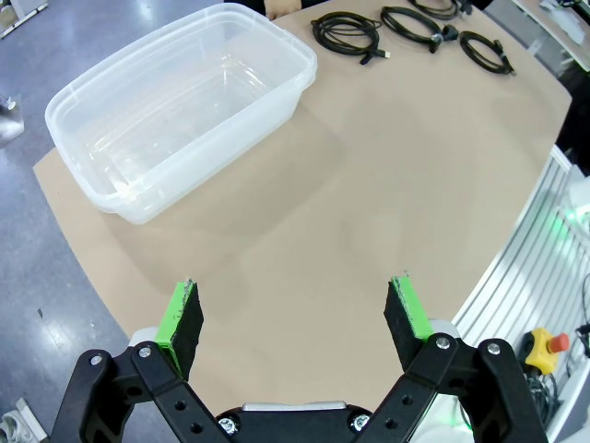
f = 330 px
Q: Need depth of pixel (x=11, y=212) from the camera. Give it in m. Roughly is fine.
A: About 1.25 metres.
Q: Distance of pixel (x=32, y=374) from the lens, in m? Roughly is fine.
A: About 1.02 metres.
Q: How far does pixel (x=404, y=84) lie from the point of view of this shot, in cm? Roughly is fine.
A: About 57 centimetres.
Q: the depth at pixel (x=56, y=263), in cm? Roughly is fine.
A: About 121 centimetres.
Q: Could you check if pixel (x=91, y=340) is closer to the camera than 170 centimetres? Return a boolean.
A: True
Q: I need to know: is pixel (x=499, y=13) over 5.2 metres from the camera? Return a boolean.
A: False
